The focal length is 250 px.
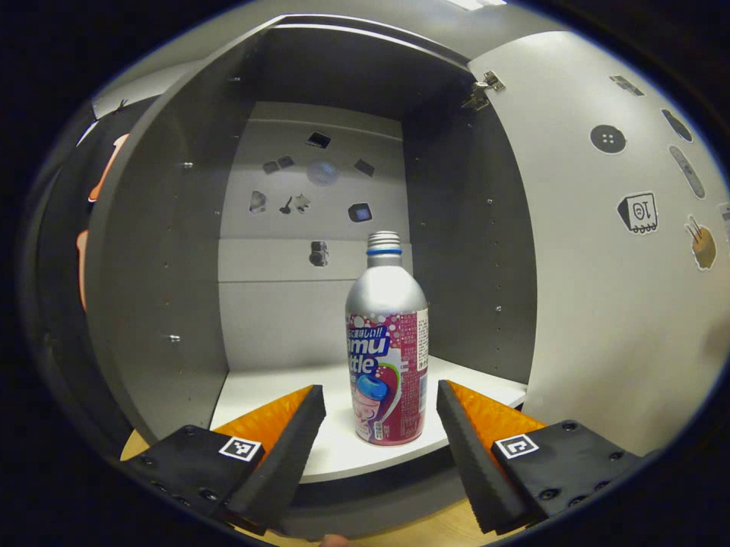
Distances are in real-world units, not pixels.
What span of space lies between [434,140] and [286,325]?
466 millimetres

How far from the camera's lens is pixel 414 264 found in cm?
46.3

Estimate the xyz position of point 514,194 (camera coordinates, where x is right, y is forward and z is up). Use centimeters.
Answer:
(18.2, 24.8, 11.4)

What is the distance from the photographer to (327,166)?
433mm

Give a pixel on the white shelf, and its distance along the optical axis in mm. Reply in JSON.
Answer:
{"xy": [288, 384], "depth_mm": 307}

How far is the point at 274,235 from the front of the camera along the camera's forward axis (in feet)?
1.259

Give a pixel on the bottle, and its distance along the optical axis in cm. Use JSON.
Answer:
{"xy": [387, 345], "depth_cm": 16.2}

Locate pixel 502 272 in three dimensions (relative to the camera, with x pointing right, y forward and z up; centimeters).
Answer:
(17.2, 27.6, 0.2)

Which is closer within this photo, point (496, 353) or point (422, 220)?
point (496, 353)

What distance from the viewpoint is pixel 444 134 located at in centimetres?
36.7

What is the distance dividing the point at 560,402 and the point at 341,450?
22.9cm

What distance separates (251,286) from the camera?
1.176ft

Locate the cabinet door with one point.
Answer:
(615,280)

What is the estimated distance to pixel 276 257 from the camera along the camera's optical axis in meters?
0.377

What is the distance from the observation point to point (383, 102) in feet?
1.383

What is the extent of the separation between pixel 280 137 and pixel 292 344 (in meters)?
0.446

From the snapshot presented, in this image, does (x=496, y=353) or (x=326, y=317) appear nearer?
(x=496, y=353)

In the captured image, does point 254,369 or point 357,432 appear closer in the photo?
point 357,432

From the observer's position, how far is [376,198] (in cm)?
46.4

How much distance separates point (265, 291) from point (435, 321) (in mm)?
288
